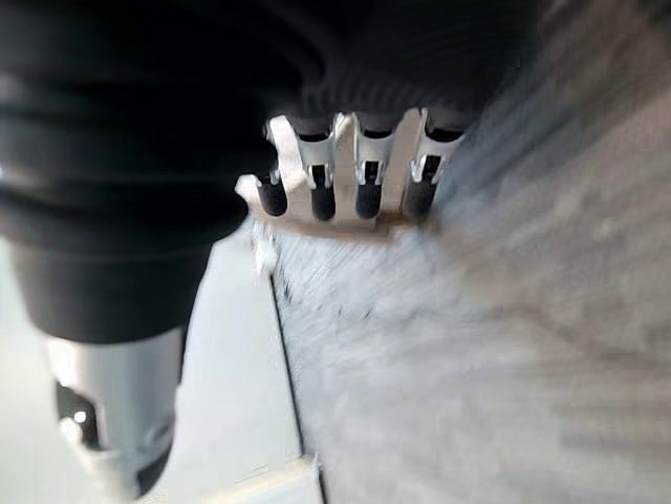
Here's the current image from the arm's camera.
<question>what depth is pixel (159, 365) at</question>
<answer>11.2 cm</answer>
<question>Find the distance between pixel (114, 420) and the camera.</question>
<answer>11.2 cm</answer>
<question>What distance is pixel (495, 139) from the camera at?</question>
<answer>68.2 cm</answer>
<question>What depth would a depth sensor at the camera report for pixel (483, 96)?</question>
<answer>9.0 cm</answer>
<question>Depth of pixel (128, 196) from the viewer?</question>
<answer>7.7 cm</answer>
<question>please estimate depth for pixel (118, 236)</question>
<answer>7.7 cm</answer>
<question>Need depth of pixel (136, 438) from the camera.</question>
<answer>12.0 cm</answer>
